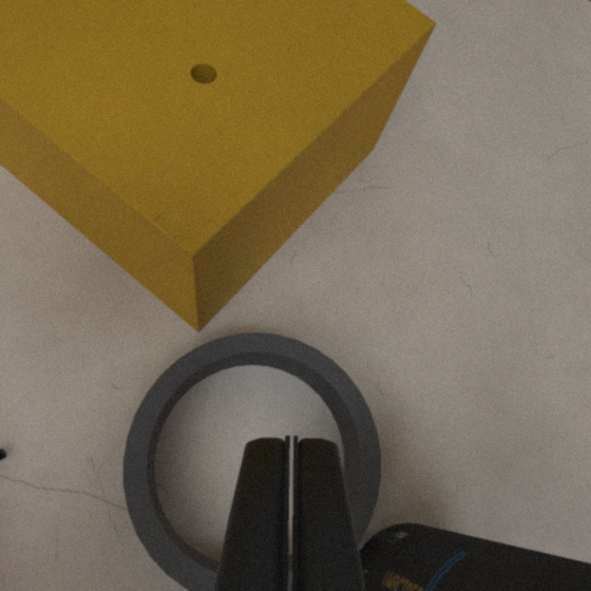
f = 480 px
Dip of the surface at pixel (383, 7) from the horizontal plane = 0°
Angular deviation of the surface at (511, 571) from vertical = 0°
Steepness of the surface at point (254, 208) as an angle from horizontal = 90°
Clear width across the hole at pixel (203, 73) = 0.3 in
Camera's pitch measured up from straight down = 23°
